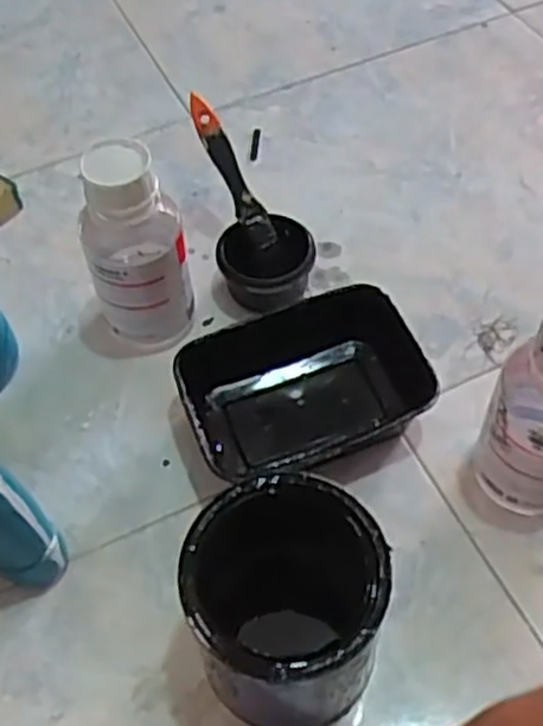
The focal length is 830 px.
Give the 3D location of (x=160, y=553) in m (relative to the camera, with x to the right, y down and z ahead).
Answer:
(-0.076, 0.129, 0.573)

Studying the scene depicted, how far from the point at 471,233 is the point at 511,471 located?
0.264 metres

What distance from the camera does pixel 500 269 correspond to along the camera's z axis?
27.54 inches

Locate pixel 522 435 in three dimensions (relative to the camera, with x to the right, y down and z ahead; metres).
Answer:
(0.151, 0.044, 0.503)

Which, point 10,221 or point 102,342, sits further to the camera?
point 10,221

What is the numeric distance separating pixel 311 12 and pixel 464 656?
705 millimetres

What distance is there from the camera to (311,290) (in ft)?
2.271

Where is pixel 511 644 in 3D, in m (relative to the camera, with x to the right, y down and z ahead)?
(0.151, 0.177, 0.530)

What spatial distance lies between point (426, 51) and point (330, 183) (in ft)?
0.729

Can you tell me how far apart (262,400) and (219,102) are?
37.8 cm

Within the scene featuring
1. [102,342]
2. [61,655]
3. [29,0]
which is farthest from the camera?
[29,0]

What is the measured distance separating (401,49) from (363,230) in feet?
0.866

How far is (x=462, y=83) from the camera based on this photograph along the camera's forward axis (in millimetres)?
833

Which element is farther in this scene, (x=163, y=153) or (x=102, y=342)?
(x=163, y=153)

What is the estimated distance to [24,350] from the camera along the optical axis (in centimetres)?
67.4

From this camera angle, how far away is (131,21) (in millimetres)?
931

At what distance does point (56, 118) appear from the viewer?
32.68 inches

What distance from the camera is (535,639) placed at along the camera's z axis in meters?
0.529

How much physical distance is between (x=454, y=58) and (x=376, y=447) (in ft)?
1.524

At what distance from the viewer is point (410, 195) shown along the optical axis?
75.4 cm

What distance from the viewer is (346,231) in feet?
2.391

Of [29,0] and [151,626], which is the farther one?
[29,0]

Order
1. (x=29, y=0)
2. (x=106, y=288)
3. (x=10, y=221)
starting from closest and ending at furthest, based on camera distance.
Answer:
(x=106, y=288) < (x=10, y=221) < (x=29, y=0)
